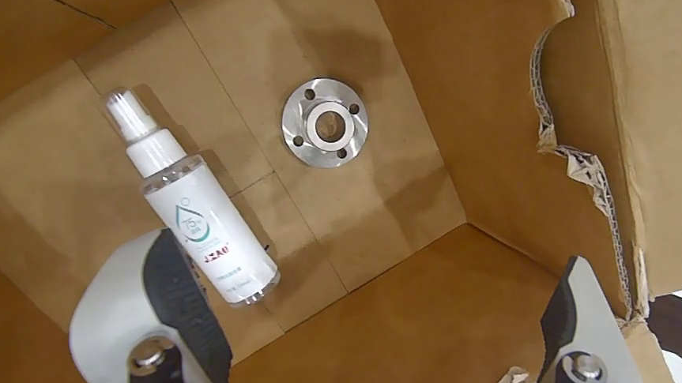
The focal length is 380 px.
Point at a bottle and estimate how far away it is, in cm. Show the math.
Position in the image: (181, 187)
Opposite edges: (113, 90), (258, 300)
Size in pixels = sqrt((258 - 113)^2 + (300 - 90)^2) = 255 px
Real size: about 14.1 cm
Distance from the camera = focal length * real size / size in pixels = 380 * 14.1 / 255 = 21.0 cm
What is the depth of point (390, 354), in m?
0.235
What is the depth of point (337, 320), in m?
0.285
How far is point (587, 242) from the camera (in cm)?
17.6
